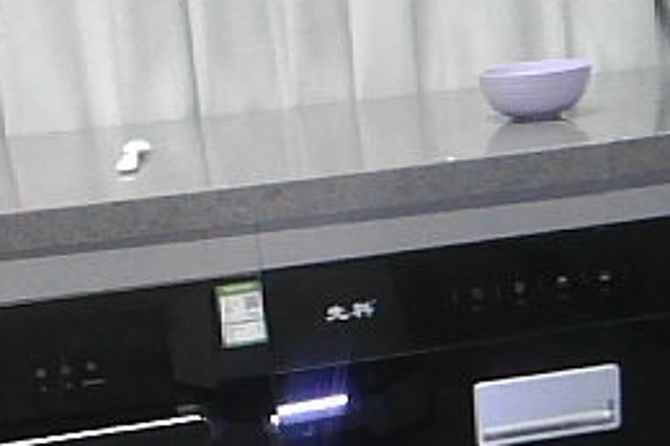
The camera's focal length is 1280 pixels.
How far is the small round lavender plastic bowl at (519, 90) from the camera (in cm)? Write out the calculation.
Actual size ≈ 11.3 cm
Edges: (483, 90), (583, 90)
Apparent size = 583 - 483 = 100 px
Distance from the camera = focal length * actual size / apparent size = 1280 * 11.3 / 100 = 144.6 cm
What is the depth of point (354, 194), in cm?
126.0
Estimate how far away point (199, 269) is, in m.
1.262
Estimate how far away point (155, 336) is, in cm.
127.4
